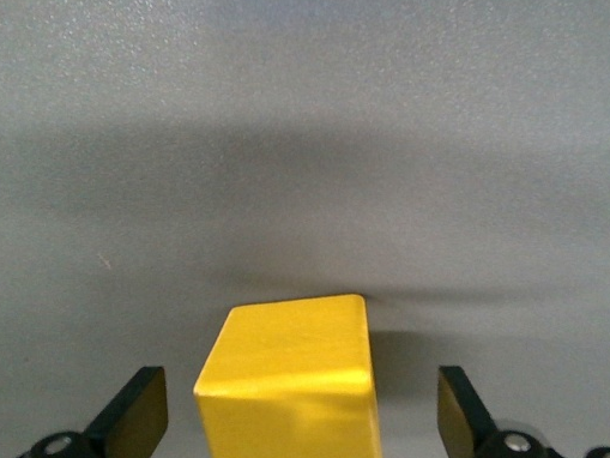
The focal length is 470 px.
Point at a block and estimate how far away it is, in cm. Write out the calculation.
Pixel: (284, 387)
Endpoints: (201, 416), (374, 398)
Apparent size = √((374 − 201)² + (416 − 398)²) = 174 px
Physical size ≈ 4.7 cm
Distance from the camera = focal length × physical size ÷ apparent size = 470 × 4.7 ÷ 174 = 12.7 cm
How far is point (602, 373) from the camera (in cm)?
17.6
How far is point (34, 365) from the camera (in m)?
0.182
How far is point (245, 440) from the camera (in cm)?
12.6
